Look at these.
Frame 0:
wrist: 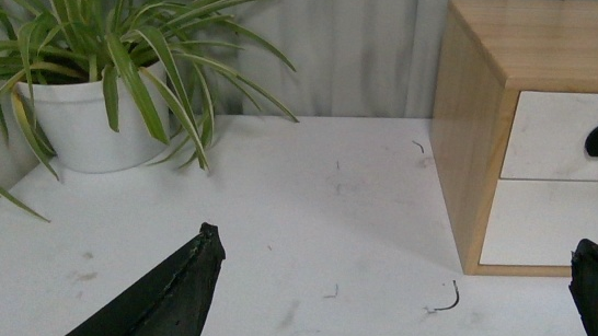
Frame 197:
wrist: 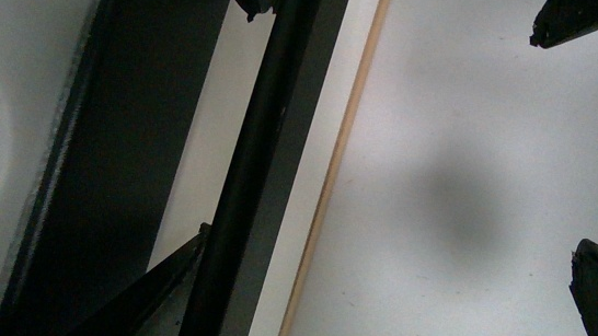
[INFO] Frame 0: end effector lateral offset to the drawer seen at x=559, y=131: 15 cm right
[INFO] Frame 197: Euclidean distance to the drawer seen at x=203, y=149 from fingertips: 6 cm
